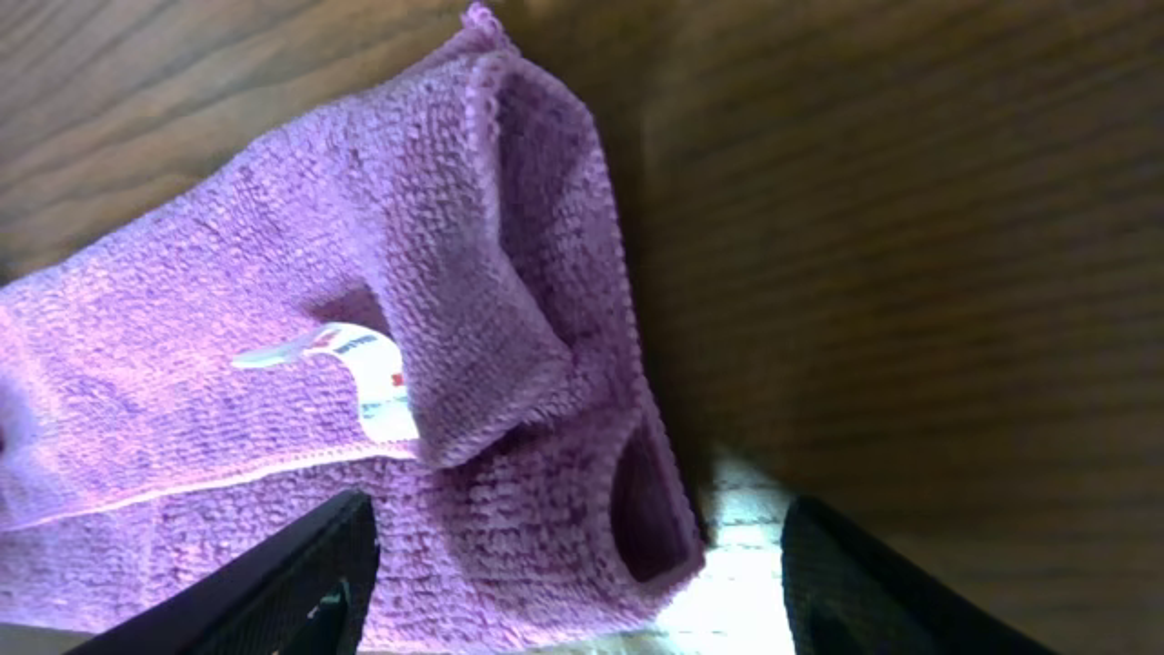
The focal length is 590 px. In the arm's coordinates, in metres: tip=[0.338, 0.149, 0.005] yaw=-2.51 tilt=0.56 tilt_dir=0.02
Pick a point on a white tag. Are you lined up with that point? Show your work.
White tag: pixel (397, 428)
Going straight down, the gripper lands at: (575, 541)
Offset right in the image ≈ -0.037 m
Offset up in the image ≈ 0.014 m
Image right, in the arm's axes = (cos(yaw), sin(yaw)) = (cos(-2.51), sin(-2.51)) = (-0.807, -0.590)
Image up, in the arm's axes = (-sin(yaw), cos(yaw)) = (0.590, -0.807)
Move = offset right × image right + offset up × image up = -0.037 × (-0.807, -0.590) + 0.014 × (0.590, -0.807) = (0.038, 0.011) m
Goal = tip + move = (0.338, 0.149) + (0.038, 0.011) = (0.376, 0.160) m
Distance to move = √(0.038² + 0.011²) = 0.040 m
Lined up (within 0.02 m)? 0.040 ≥ 0.02, so no
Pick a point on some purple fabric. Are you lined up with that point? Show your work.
Purple fabric: pixel (406, 219)
Going straight down, the gripper lands at: (575, 541)
Offset right in the image ≈ -0.024 m
Offset up in the image ≈ 0.051 m
Image right, in the arm's axes = (cos(yaw), sin(yaw)) = (cos(-2.51), sin(-2.51)) = (-0.807, -0.590)
Image up, in the arm's axes = (-sin(yaw), cos(yaw)) = (0.590, -0.807)
Move = offset right × image right + offset up × image up = -0.024 × (-0.807, -0.590) + 0.051 × (0.590, -0.807) = (0.049, -0.027) m
Goal = tip + move = (0.338, 0.149) + (0.049, -0.027) = (0.387, 0.122) m
Distance to move = √(0.049² + (-0.027)²) = 0.056 m
Lined up (within 0.02 m)? 0.056 ≥ 0.02, so no
